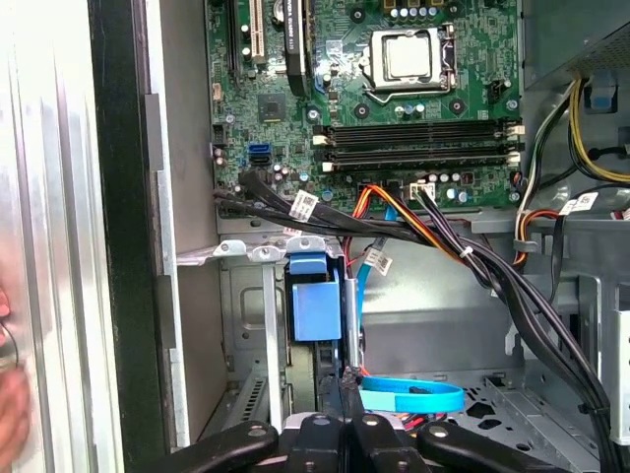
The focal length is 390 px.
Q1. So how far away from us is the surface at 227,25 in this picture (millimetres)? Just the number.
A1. 305

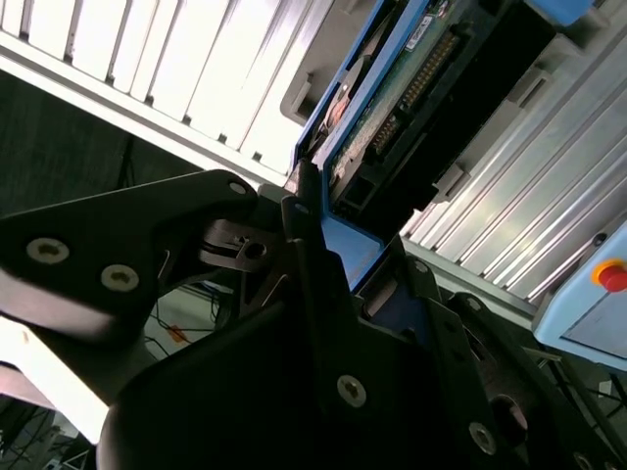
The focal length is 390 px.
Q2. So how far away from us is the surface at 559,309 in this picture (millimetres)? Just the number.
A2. 466

